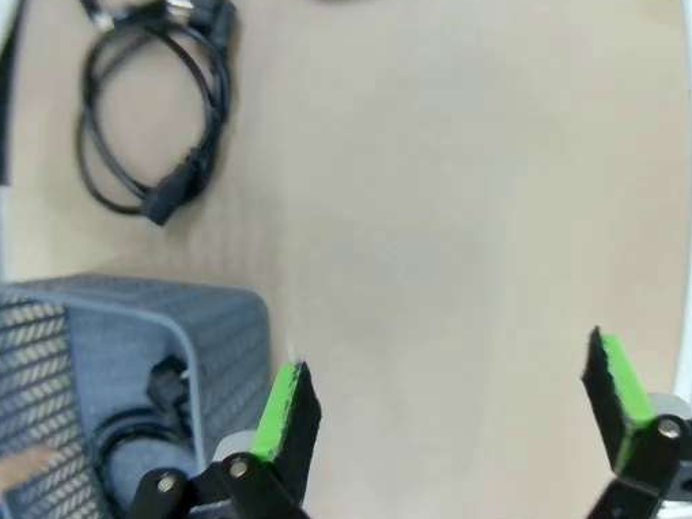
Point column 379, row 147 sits 33.2 cm from the camera.
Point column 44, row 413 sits 37.0 cm from the camera.
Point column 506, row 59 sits 30.6 cm from the camera.
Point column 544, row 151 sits 30.8 cm from the camera.
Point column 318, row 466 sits 37.2 cm from the camera.
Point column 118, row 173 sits 37.1 cm from the camera.
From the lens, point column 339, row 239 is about 34.6 cm away.
